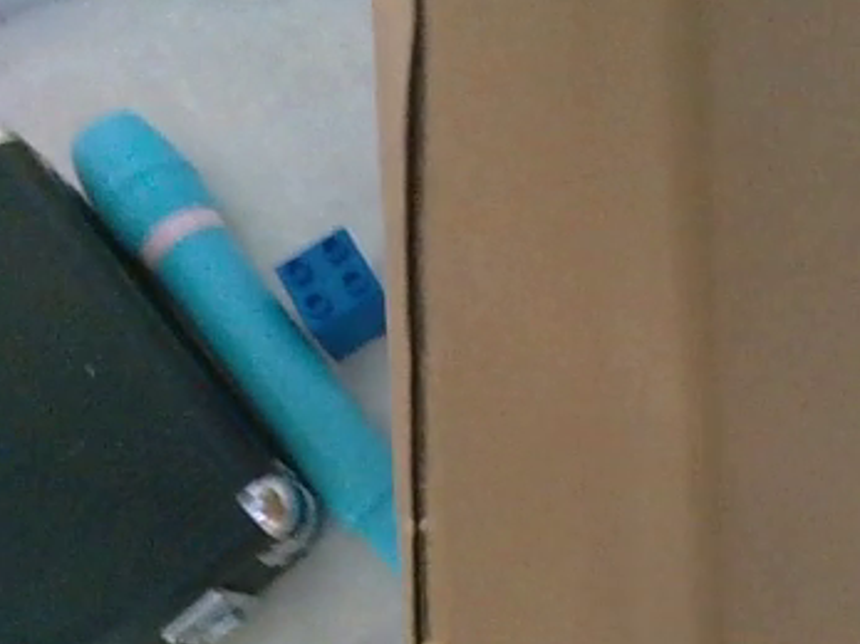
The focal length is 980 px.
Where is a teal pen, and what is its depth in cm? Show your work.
Position in the image: (241, 348)
Opposite edges: (221, 364), (288, 313)
Size in pixels = sqrt((288 - 221)^2 + (364 - 313)^2) = 84 px
True size ≈ 3.2 cm
Depth = focal length * true size / size in pixels = 980 * 3.2 / 84 = 37.3 cm
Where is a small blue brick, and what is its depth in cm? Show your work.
Position in the image: (335, 288)
Opposite edges: (307, 245), (366, 343)
Size in pixels = sqrt((366 - 307)^2 + (343 - 245)^2) = 114 px
True size ≈ 4.5 cm
Depth = focal length * true size / size in pixels = 980 * 4.5 / 114 = 38.7 cm
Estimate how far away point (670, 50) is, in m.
0.274
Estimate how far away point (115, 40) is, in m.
0.459
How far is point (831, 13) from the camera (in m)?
0.282
